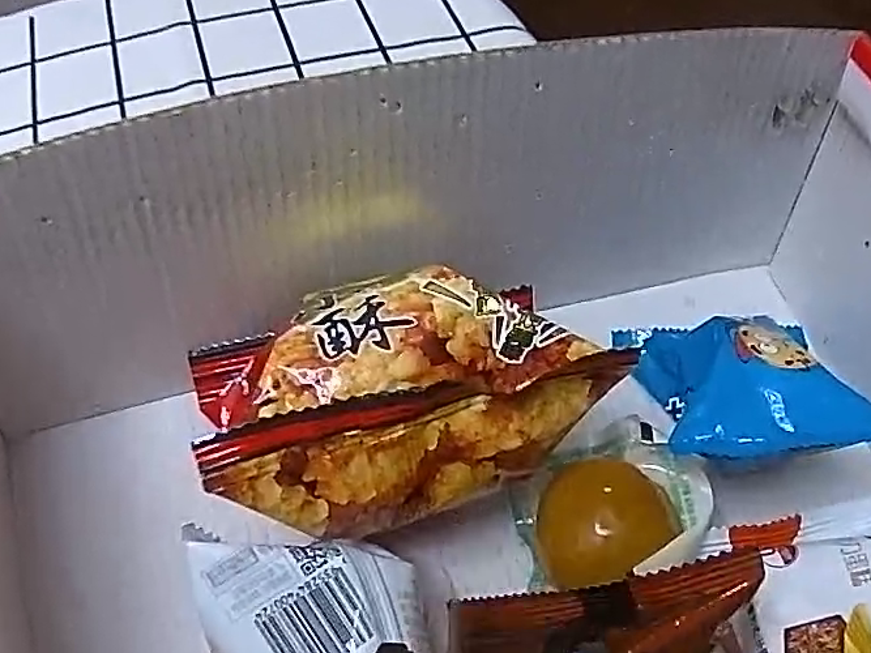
Q1. I'm curious, is the orange chip bag at (411, 392) narrower than 3 centimetres?
A1. No

Q2. If the robot picked up the orange chip bag at (411, 392), would it need to carry it left or right to reach the small blue packet?
A2. right

